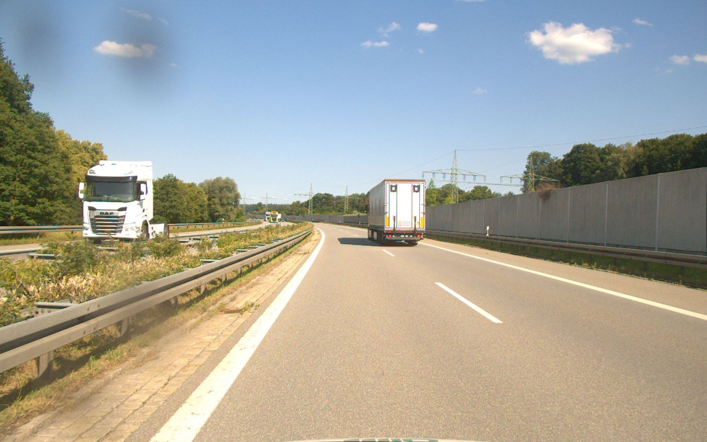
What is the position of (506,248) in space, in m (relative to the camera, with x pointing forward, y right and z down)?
(33.91, 8.38, 1.66)

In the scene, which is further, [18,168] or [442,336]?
[18,168]

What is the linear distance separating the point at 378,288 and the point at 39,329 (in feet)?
33.1

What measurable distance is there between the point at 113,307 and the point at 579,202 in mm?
25410

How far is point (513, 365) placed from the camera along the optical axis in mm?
6524

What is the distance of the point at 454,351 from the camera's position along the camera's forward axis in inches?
283

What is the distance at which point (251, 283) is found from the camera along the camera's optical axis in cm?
1456

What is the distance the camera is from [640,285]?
15037mm

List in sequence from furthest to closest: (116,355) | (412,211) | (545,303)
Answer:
(412,211), (545,303), (116,355)

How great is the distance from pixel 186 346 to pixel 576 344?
5002 millimetres

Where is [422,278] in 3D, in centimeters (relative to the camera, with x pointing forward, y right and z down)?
(1665, 178, 162)

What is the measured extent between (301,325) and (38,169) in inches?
2243

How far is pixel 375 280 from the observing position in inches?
618

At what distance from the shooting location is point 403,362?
21.6 feet

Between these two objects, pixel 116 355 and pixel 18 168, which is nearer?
pixel 116 355

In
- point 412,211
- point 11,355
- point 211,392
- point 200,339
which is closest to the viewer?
point 11,355

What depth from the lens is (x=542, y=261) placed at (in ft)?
80.3

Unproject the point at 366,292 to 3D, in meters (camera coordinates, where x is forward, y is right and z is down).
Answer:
(13.08, 0.16, 1.58)

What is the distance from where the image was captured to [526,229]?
1391 inches

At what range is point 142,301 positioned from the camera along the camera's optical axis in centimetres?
674

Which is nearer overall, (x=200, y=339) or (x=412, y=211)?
(x=200, y=339)

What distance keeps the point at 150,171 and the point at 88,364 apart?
82.5 feet

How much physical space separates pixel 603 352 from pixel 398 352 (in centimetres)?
250
